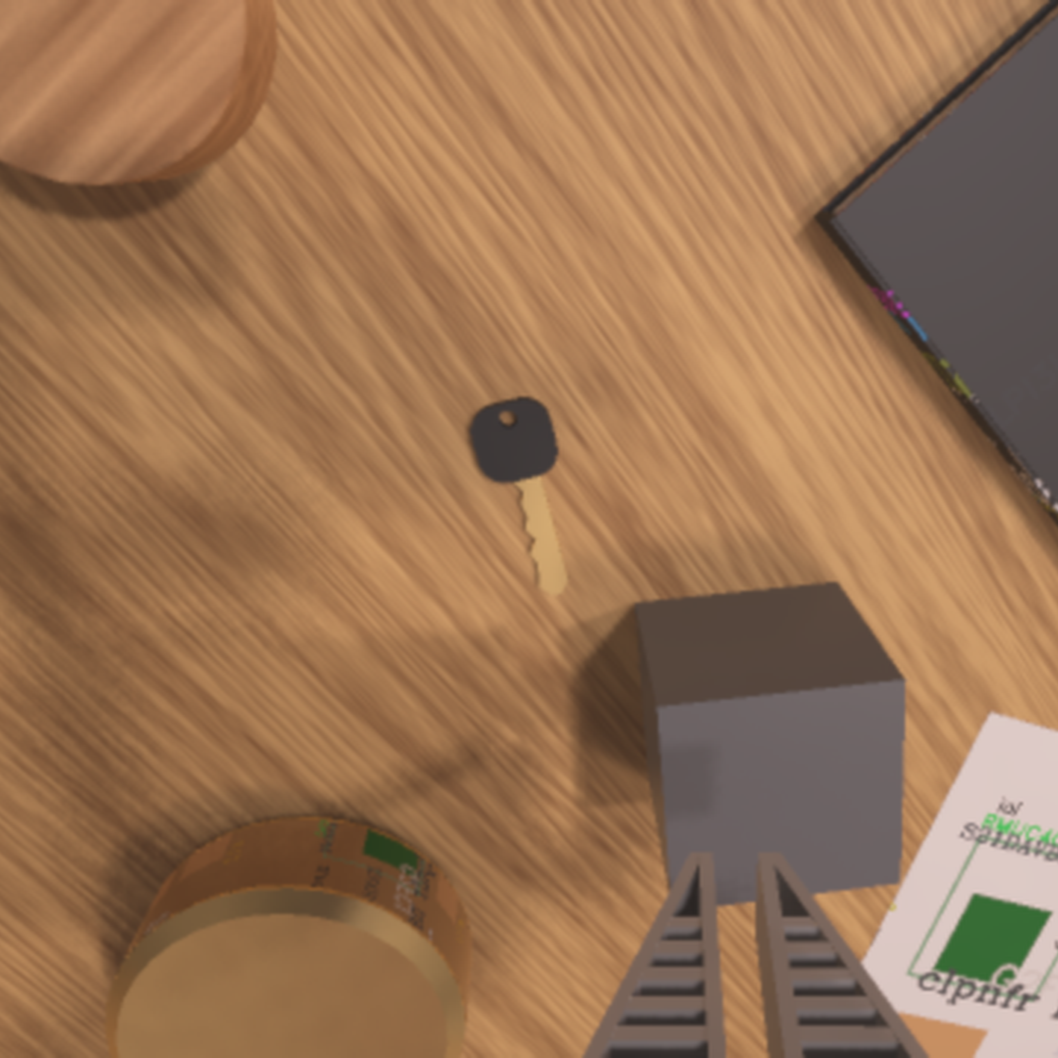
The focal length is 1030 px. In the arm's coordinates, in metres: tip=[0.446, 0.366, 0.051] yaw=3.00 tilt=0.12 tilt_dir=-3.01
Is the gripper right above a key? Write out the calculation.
Key: pixel (524, 465)
Spot straight below the gripper: (654, 591)
Error right in the picture ~ -0.030 m
Error up in the picture ~ 0.035 m
Picture right, in the arm's axes = (cos(yaw), sin(yaw)) = (cos(3.00), sin(3.00)) = (-0.990, 0.141)
Picture up, in the arm's axes = (-sin(yaw), cos(yaw)) = (-0.141, -0.990)
Move = error right * picture right + error up * picture up = -0.030 * (-0.990, 0.141) + 0.035 * (-0.141, -0.990) = (0.025, -0.039) m
New position = tip + move = (0.446, 0.366) + (0.025, -0.039) = (0.471, 0.327) m
Distance to move = sqrt(0.025**2 + (-0.039)**2) = 0.046 m
Lined up (within 0.02 m)? 0.046 >= 0.02, so no
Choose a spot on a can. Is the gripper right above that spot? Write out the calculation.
Can: pixel (298, 950)
Spot straight below the gripper: (654, 591)
Error right in the picture ~ -0.087 m
Error up in the picture ~ -0.071 m
Picture right, in the arm's axes = (cos(yaw), sin(yaw)) = (cos(3.00), sin(3.00)) = (-0.990, 0.141)
Picture up, in the arm's axes = (-sin(yaw), cos(yaw)) = (-0.141, -0.990)
Move = error right * picture right + error up * picture up = -0.087 * (-0.990, 0.141) + (-0.071) * (-0.141, -0.990) = (0.096, 0.058) m
New position = tip + move = (0.446, 0.366) + (0.096, 0.058) = (0.542, 0.424) m
Distance to move = sqrt(0.096**2 + 0.058**2) = 0.112 m
Lined up (within 0.02 m)? 0.112 >= 0.02, so no
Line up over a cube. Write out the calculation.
Cube: pixel (774, 736)
Spot straight below the gripper: (654, 591)
Error right in the picture ~ 0.020 m
Error up in the picture ~ -0.011 m
Picture right, in the arm's axes = (cos(yaw), sin(yaw)) = (cos(3.00), sin(3.00)) = (-0.990, 0.141)
Picture up, in the arm's axes = (-sin(yaw), cos(yaw)) = (-0.141, -0.990)
Move = error right * picture right + error up * picture up = 0.020 * (-0.990, 0.141) + (-0.011) * (-0.141, -0.990) = (-0.018, 0.014) m
New position = tip + move = (0.446, 0.366) + (-0.018, 0.014) = (0.428, 0.380) m
Distance to move = sqrt((-0.018)**2 + 0.014**2) = 0.023 m
Lined up already (within 0.02 m)? 0.023 >= 0.02, so no
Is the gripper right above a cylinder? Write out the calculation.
Cylinder: pixel (89, 80)
Spot straight below the gripper: (654, 591)
Error right in the picture ~ -0.102 m
Error up in the picture ~ 0.116 m
Picture right, in the arm's axes = (cos(yaw), sin(yaw)) = (cos(3.00), sin(3.00)) = (-0.990, 0.141)
Picture up, in the arm's axes = (-sin(yaw), cos(yaw)) = (-0.141, -0.990)
Move = error right * picture right + error up * picture up = -0.102 * (-0.990, 0.141) + 0.116 * (-0.141, -0.990) = (0.085, -0.129) m
New position = tip + move = (0.446, 0.366) + (0.085, -0.129) = (0.531, 0.237) m
Distance to move = sqrt(0.085**2 + (-0.129)**2) = 0.154 m
Lined up (within 0.02 m)? 0.154 >= 0.02, so no
